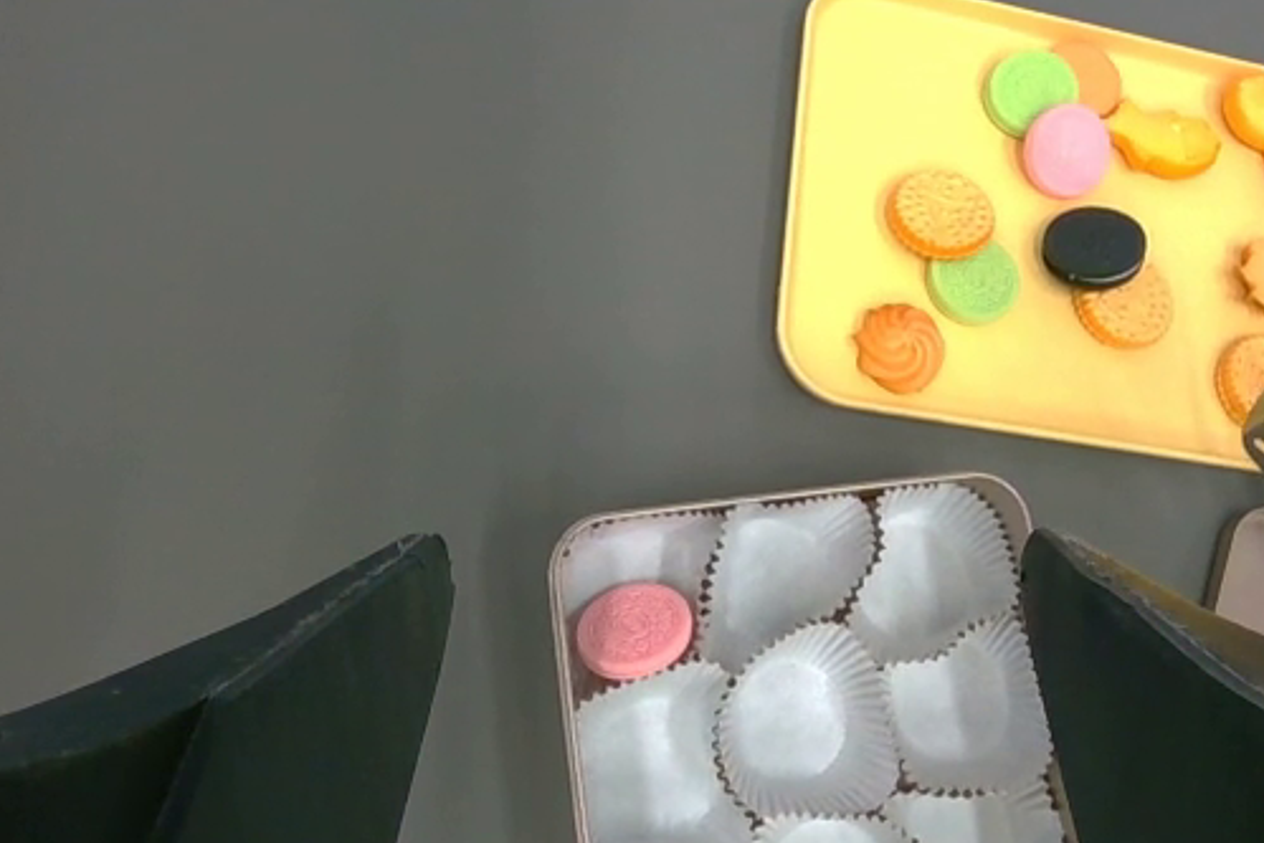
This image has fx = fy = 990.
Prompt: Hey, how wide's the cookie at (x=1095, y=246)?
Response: 0.05 metres

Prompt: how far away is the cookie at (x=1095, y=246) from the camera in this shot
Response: 0.45 metres

